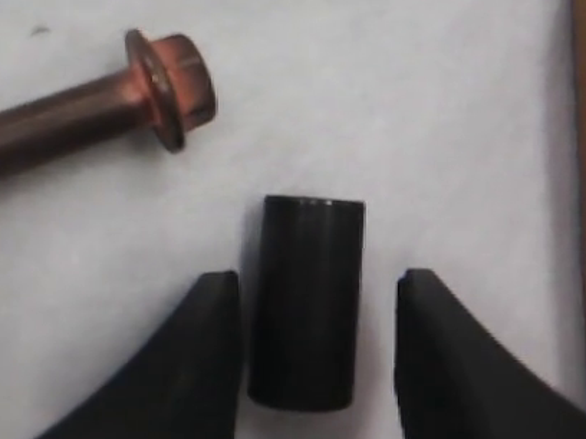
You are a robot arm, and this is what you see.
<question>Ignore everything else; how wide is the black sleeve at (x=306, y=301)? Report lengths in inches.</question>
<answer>0.7 inches</answer>
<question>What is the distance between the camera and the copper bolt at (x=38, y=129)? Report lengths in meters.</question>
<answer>0.107 meters</answer>
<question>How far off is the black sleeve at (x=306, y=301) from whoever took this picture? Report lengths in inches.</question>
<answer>4.6 inches</answer>
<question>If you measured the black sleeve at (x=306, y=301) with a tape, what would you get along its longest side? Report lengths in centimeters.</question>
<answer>3.5 centimeters</answer>
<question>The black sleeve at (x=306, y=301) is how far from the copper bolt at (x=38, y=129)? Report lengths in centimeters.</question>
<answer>5.0 centimeters</answer>
